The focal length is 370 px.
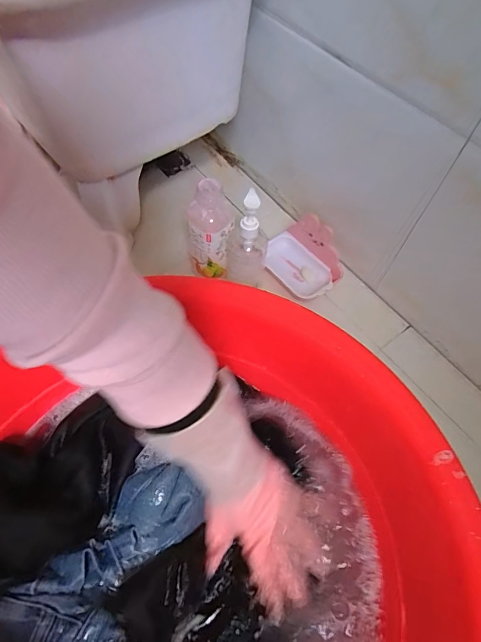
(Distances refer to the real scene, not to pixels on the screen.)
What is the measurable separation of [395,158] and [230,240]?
0.856 ft

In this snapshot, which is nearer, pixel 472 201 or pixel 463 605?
pixel 463 605

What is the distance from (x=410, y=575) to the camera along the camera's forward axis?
0.336 meters

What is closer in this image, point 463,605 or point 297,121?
point 463,605

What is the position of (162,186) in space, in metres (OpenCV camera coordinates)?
(-0.163, -0.282, 0.773)

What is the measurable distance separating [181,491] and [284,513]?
11.4 centimetres

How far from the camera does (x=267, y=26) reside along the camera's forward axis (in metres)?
0.539

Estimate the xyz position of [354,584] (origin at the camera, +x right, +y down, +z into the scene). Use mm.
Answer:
(113, 263, 369)

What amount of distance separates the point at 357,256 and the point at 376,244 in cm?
4.2

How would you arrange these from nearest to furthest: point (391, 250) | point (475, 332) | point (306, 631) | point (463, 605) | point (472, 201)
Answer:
point (463, 605) → point (306, 631) → point (472, 201) → point (475, 332) → point (391, 250)

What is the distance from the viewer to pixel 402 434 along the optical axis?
1.110 feet

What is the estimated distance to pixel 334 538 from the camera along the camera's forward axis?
1.286 ft

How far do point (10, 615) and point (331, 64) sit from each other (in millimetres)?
684

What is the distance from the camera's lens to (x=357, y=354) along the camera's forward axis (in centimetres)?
36.1

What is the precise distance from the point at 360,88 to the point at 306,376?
1.190 feet

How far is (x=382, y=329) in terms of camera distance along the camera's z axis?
2.108ft

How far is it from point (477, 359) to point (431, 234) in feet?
0.652

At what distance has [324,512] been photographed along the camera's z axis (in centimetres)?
40.3

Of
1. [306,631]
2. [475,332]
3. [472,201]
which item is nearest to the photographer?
[306,631]

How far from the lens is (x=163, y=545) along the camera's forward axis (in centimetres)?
37.7

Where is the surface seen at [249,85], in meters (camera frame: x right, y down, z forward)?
(0.015, -0.415, 0.652)

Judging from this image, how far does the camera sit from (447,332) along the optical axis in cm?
57.8

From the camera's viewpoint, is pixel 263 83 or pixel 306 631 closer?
pixel 306 631
